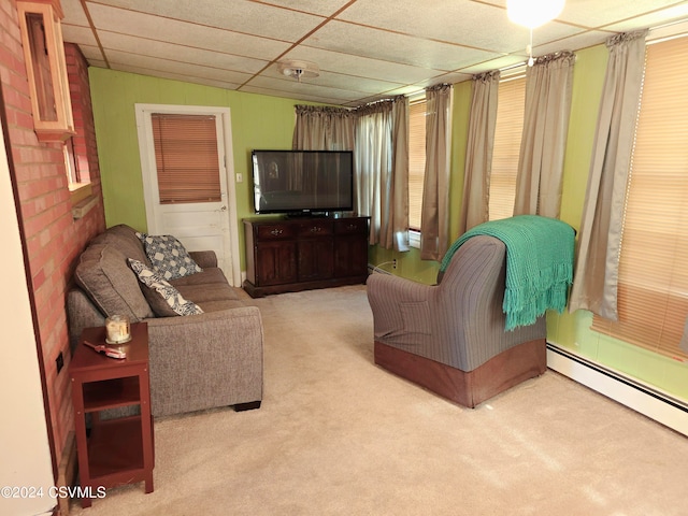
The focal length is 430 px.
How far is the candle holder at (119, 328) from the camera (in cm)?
195.5
